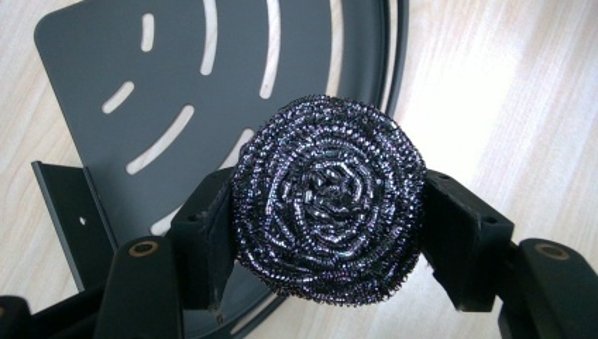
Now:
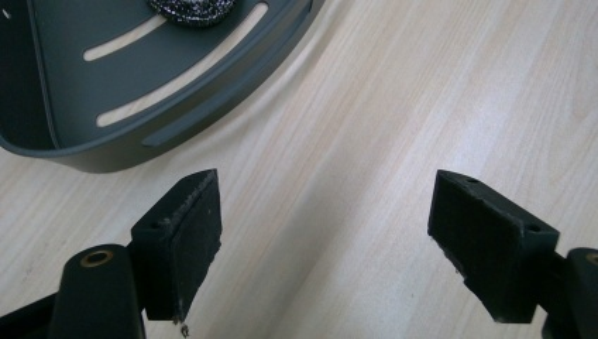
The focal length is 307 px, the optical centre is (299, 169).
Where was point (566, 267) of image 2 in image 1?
on the gripper
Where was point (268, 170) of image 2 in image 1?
[336, 318]
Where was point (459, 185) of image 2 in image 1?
on the gripper
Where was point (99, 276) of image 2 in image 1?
on the gripper
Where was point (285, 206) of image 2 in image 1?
out of view
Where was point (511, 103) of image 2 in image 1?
[551, 223]
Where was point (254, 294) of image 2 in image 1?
out of view
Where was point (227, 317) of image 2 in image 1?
out of view
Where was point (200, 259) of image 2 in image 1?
on the gripper
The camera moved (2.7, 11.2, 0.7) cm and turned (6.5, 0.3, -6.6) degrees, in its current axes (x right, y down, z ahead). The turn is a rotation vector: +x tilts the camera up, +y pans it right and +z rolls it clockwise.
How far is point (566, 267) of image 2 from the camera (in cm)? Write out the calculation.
Match in image 1: it moves with the camera, so can't triangulate
Depth ~ 6.3 cm
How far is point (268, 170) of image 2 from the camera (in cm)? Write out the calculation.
Match in image 1: (336, 318)
Lens distortion: small
Corrected for the turn = (336, 318) rotated by (-6.5, -0.3, 6.6) degrees = (316, 367)
Shift in y = 367 - 170 = 197 px
Pixels from centre = 367 - 169 = 198 px
Depth = (focal length * move down - pixels from centre * move ahead) / shift = (307 * 11.2 - 198 * 0.7) / 197 = (3438.4 - 138.6) / 197 = 3299.8 / 197 = 16.8 cm
